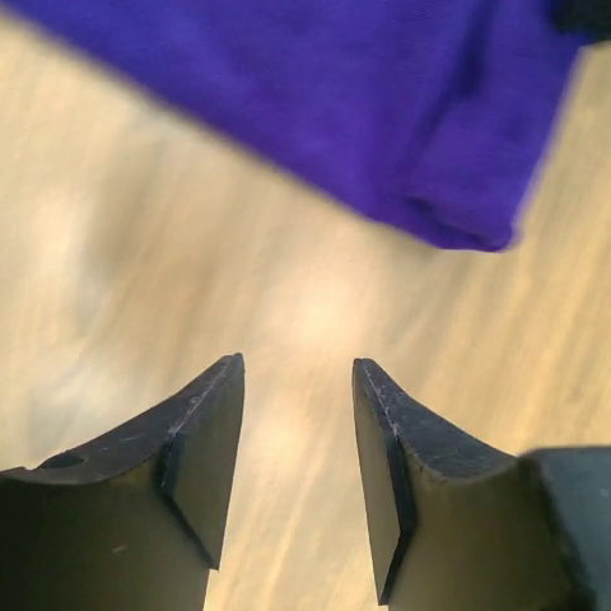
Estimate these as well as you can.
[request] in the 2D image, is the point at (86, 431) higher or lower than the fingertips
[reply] In the 2D image, the point at (86, 431) appears lower than the fingertips.
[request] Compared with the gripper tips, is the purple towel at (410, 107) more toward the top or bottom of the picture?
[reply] The purple towel at (410, 107) is nearer the top of the picture than the gripper tips.
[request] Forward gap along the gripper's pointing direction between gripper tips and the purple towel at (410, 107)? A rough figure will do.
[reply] 144 mm more.
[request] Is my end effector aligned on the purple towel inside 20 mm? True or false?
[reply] false
